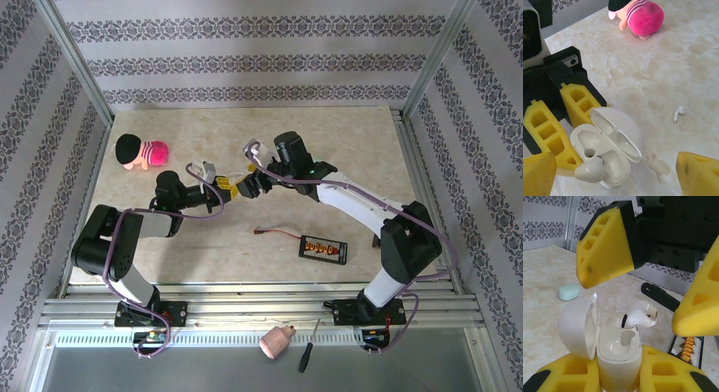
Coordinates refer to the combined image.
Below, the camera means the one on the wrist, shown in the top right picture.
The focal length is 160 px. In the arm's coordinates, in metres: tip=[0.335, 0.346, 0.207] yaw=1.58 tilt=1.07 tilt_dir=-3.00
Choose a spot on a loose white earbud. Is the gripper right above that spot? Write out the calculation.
Loose white earbud: at (680, 111)
Where the gripper would land: (620, 161)
Gap right in the image ≈ 0.075 m
Gap up in the image ≈ 0.120 m
Image right, in the arm's axes = (cos(yaw), sin(yaw)) = (cos(1.58), sin(1.58)) = (-0.009, 1.000)
Image up, in the arm's axes = (-sin(yaw), cos(yaw)) = (-1.000, -0.009)
Move = gap right × image right + gap up × image up = 0.075 × (-0.009, 1.000) + 0.120 × (-1.000, -0.009) = (-0.121, 0.074) m
New position = tip + move = (0.335, 0.346) + (-0.121, 0.074) = (0.214, 0.420) m
Length of the move = √((-0.121)² + 0.074²) = 0.142 m
Lined up (within 0.02 m)? 0.142 ≥ 0.02, so no
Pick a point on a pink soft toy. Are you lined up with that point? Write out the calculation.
Pink soft toy: at (642, 18)
Where the gripper would land: (620, 161)
Gap right in the image ≈ 0.034 m
Gap up in the image ≈ 0.355 m
Image right, in the arm's axes = (cos(yaw), sin(yaw)) = (cos(1.58), sin(1.58)) = (-0.009, 1.000)
Image up, in the arm's axes = (-sin(yaw), cos(yaw)) = (-1.000, -0.009)
Move = gap right × image right + gap up × image up = 0.034 × (-0.009, 1.000) + 0.355 × (-1.000, -0.009) = (-0.355, 0.031) m
New position = tip + move = (0.335, 0.346) + (-0.355, 0.031) = (-0.020, 0.377) m
Length of the move = √((-0.355)² + 0.031²) = 0.356 m
Lined up (within 0.02 m)? 0.356 ≥ 0.02, so no
